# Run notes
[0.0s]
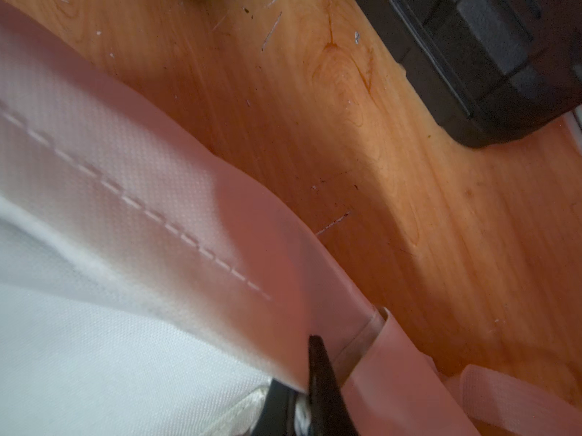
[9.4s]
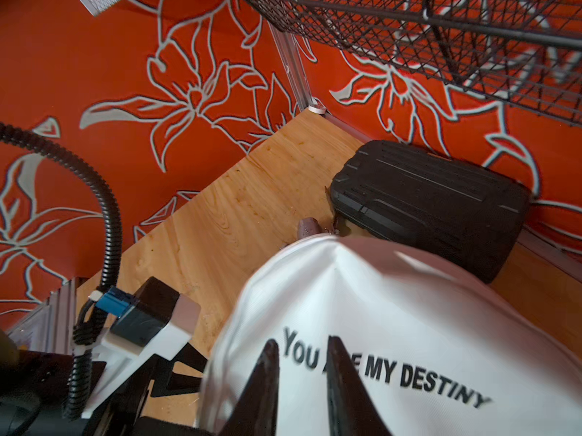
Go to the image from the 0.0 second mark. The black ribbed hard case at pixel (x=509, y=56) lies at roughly 0.112 meters from the camera.
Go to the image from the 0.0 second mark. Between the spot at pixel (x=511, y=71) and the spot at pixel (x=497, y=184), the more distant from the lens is the spot at pixel (x=497, y=184).
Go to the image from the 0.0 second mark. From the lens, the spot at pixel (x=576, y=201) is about 0.174 meters away.
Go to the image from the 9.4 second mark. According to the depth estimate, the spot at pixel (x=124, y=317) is 0.166 meters from the camera.
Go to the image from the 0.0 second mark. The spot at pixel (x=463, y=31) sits 0.119 meters from the camera.
